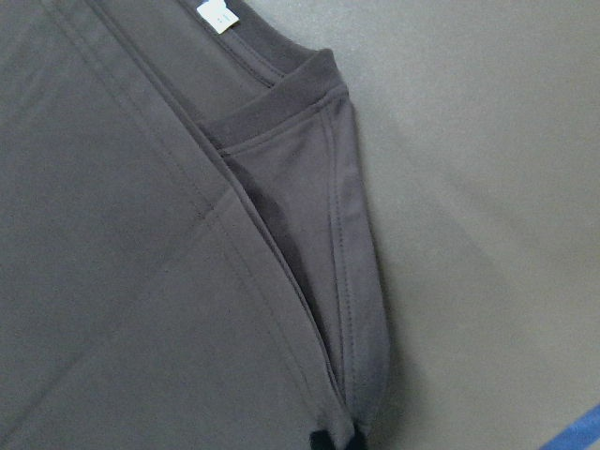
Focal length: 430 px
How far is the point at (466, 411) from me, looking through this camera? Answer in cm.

The depth is 18.0cm.

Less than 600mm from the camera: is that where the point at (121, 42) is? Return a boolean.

True

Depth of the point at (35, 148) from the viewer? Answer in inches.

About 9.9in from the camera.

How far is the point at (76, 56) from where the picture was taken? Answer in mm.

About 246mm.

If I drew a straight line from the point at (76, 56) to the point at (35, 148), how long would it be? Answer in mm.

Around 58mm, point to point.

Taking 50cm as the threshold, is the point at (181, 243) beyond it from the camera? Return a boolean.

False

